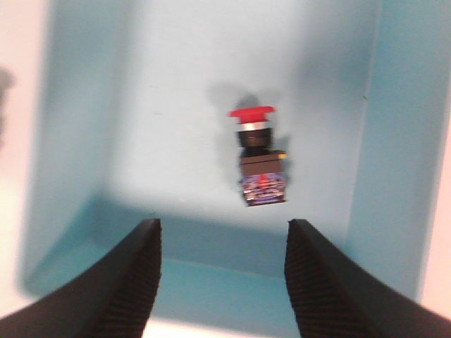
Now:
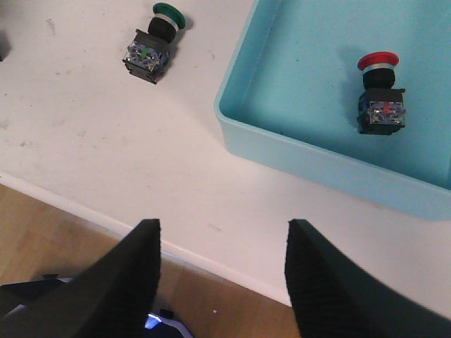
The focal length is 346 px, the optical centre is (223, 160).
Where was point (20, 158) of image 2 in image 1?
out of view
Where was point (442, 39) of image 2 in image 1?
[342, 46]
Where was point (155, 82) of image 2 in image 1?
out of view
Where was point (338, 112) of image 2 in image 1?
[216, 176]
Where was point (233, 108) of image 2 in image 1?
[76, 216]
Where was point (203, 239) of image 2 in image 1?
out of view
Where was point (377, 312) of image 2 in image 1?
on the gripper
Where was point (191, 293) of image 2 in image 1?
hidden
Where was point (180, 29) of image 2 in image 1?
out of view
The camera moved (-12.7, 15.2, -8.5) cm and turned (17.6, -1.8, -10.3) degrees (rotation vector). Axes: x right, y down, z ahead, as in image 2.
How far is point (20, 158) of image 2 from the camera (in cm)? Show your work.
Match in image 1: out of view, so can't triangulate
Estimated depth ≈ 34.7 cm
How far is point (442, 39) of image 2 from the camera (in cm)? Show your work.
Match in image 1: (342, 46)
Lens distortion: small
Corrected for the turn = (342, 46) rotated by (-17.6, 1.8, 10.3) degrees = (358, 178)
Parallax in y = 178 − 39 = 139 px
Pixels from centre = 178 − 160 = 18 px
Depth = (focal length × move down − pixels from centre × move ahead) / parallax = (346 × 15.2 − 18 × (-8.5)) / 139 = (5259.2 − (-153)) / 139 = 5412.2 / 139 = 38.9 cm
